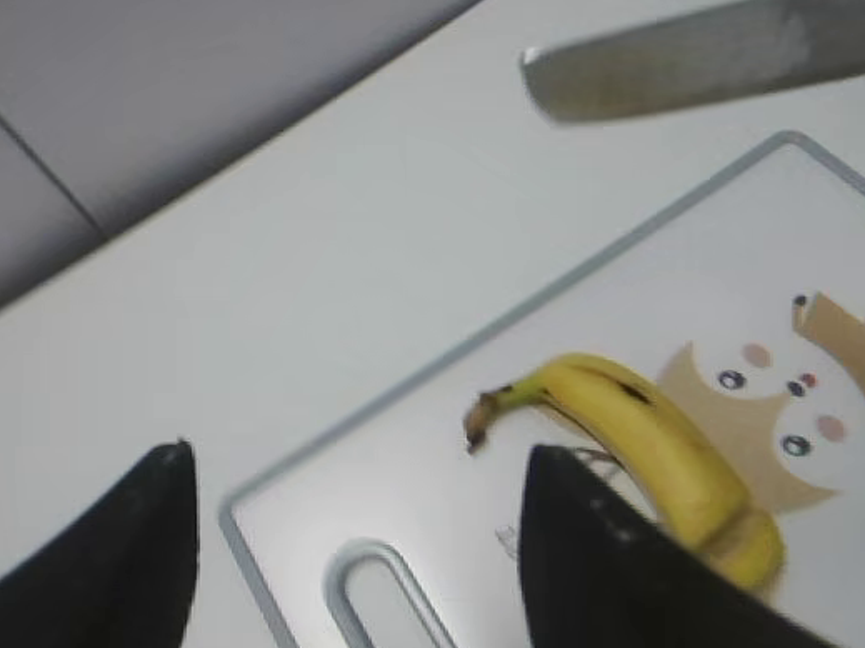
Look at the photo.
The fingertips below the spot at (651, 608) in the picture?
no

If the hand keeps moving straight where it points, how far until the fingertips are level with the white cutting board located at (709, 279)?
28.7 centimeters

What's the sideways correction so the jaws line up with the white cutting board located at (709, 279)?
right by 18.0 centimeters

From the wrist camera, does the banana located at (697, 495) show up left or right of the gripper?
right

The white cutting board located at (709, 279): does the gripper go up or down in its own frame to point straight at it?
down

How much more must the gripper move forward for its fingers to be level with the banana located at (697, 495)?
18.5 centimeters

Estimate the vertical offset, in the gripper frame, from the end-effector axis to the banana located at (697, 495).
down by 12.4 centimeters

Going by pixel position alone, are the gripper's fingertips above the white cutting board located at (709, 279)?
no

